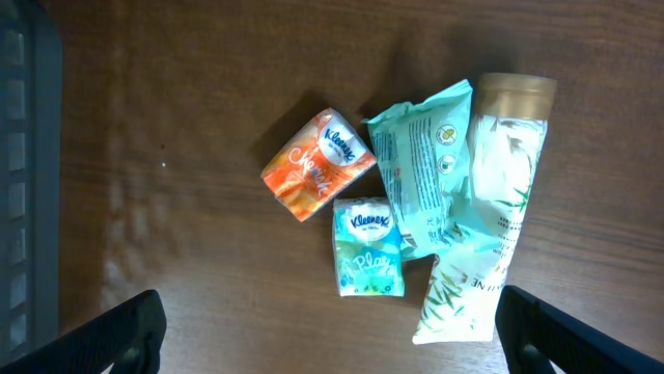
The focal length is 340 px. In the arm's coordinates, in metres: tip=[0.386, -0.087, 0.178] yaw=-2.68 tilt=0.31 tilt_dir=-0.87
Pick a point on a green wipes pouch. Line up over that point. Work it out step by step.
Green wipes pouch: at (367, 237)
Where the gripper would land: (348, 197)
Error right in the picture ~ 0.015 m
Error up in the picture ~ -0.029 m
Picture right, in the arm's axes = (cos(yaw), sin(yaw)) = (cos(-2.68), sin(-2.68)) = (-0.895, -0.445)
Picture up, in the arm's axes = (-sin(yaw), cos(yaw)) = (0.445, -0.895)
Move = error right * picture right + error up * picture up = 0.015 * (-0.895, -0.445) + (-0.029) * (0.445, -0.895) = (-0.026, 0.019) m
New position = tip + move = (0.386, -0.087) + (-0.026, 0.019) = (0.360, -0.068) m
Distance to move = sqrt((-0.026)**2 + 0.019**2) = 0.032 m
Lined up before moving (within 0.02 m)? 0.032 >= 0.02, so no
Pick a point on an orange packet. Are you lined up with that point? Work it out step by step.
Orange packet: at (326, 157)
Where the gripper would land: (348, 197)
Error right in the picture ~ -0.017 m
Error up in the picture ~ 0.031 m
Picture right, in the arm's axes = (cos(yaw), sin(yaw)) = (cos(-2.68), sin(-2.68)) = (-0.895, -0.445)
Picture up, in the arm's axes = (-sin(yaw), cos(yaw)) = (0.445, -0.895)
Move = error right * picture right + error up * picture up = -0.017 * (-0.895, -0.445) + 0.031 * (0.445, -0.895) = (0.029, -0.020) m
New position = tip + move = (0.386, -0.087) + (0.029, -0.020) = (0.415, -0.107) m
Distance to move = sqrt(0.029**2 + (-0.020)**2) = 0.035 m
Lined up (within 0.02 m)? 0.035 >= 0.02, so no
